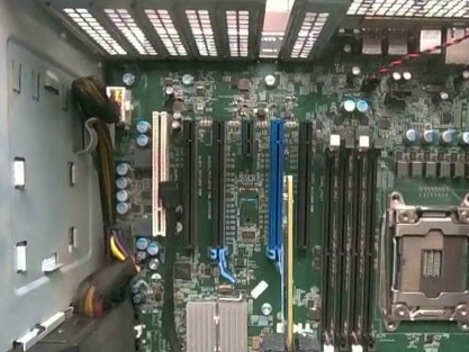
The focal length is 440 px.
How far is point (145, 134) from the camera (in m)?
0.313
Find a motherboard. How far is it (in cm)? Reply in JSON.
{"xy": [343, 216], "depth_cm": 32.1}
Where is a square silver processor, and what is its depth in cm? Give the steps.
Pixel: (433, 261)
Endpoints: (432, 319), (434, 207)
Span in the image = √((434 - 432)² + (319 - 207)²) = 112 px
True span ≈ 8.3 cm
Distance from the camera = focal length × true span / span in the image = 440 × 8.3 / 112 = 32.6 cm
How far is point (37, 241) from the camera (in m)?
0.218
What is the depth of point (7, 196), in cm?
18.9
